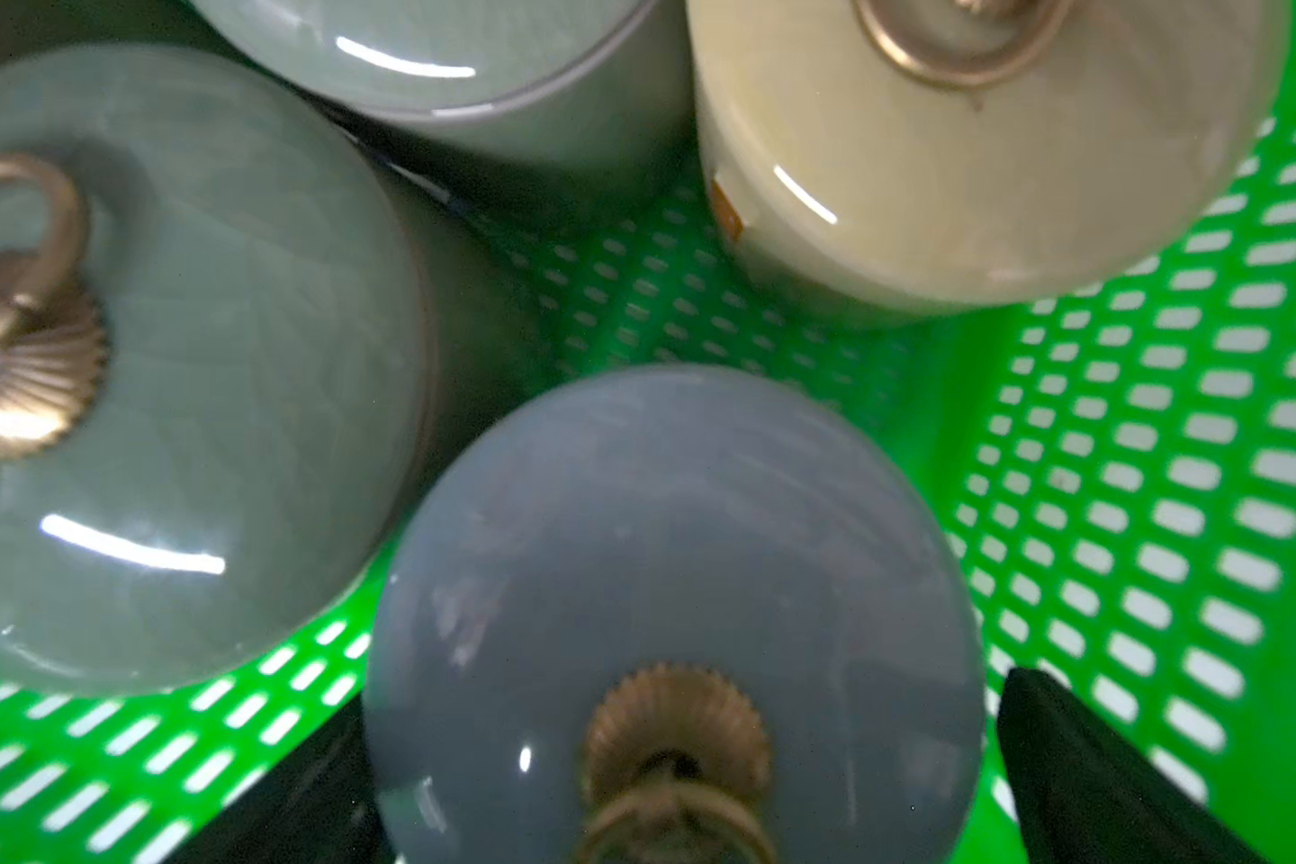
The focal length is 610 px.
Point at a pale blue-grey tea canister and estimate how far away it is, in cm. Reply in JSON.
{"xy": [671, 693], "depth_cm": 5.9}
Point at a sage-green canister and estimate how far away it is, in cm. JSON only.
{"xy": [179, 341], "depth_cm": 6.8}
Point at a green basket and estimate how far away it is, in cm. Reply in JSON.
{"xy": [1236, 461], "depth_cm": 9.6}
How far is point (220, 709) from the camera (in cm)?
11.1
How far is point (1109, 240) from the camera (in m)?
0.074
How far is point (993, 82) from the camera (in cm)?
6.9
